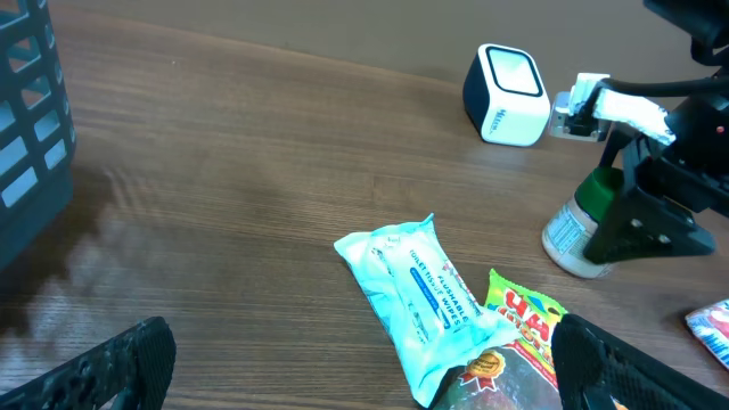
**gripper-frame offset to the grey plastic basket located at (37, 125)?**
Left: 194 mm, then up: 19 mm, then forward: 144 mm.

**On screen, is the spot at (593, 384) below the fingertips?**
Yes.

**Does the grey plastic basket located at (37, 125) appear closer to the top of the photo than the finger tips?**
Yes.

